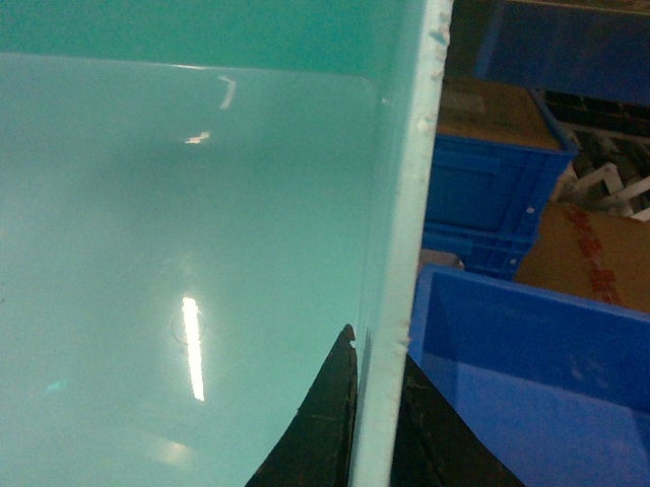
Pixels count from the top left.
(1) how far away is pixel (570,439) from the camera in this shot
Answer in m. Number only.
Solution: 0.567
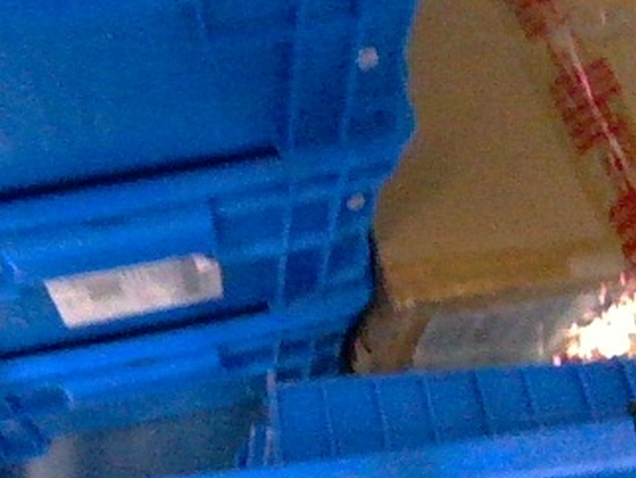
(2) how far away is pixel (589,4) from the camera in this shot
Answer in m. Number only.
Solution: 0.687
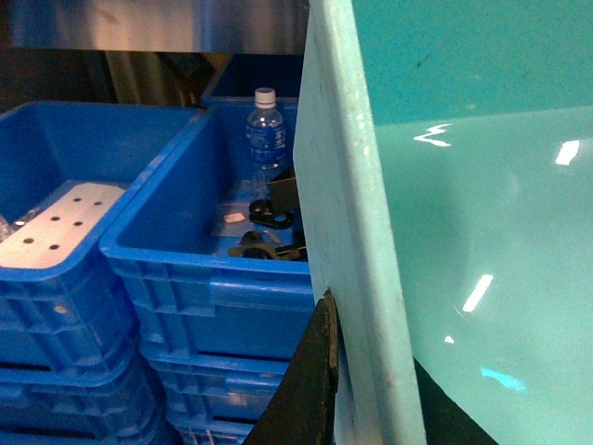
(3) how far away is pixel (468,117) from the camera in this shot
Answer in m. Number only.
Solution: 0.165
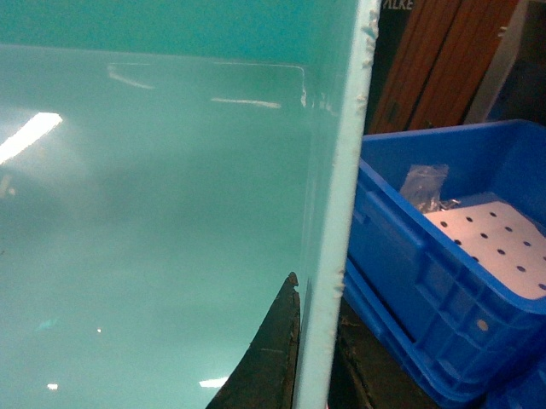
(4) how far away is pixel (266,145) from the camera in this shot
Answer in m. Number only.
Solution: 0.164
